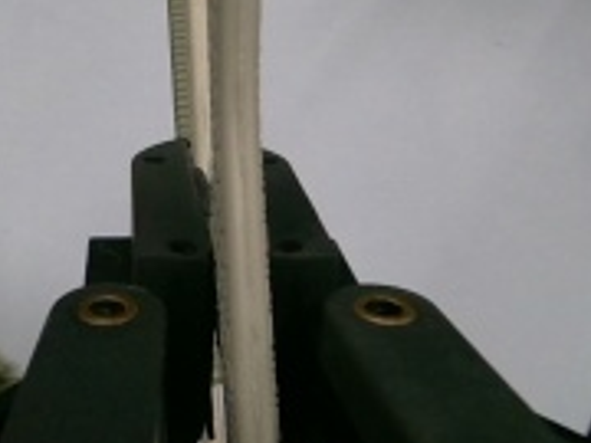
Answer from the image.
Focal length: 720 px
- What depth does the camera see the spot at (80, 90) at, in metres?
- About 0.389 metres.
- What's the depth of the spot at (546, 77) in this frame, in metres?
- It's 0.447 metres away.
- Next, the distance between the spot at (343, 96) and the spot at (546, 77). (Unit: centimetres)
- About 12.3 centimetres apart.
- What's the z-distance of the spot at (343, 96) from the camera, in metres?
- Roughly 0.415 metres.
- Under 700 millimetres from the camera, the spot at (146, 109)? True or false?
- true
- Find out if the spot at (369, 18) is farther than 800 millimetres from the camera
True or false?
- false
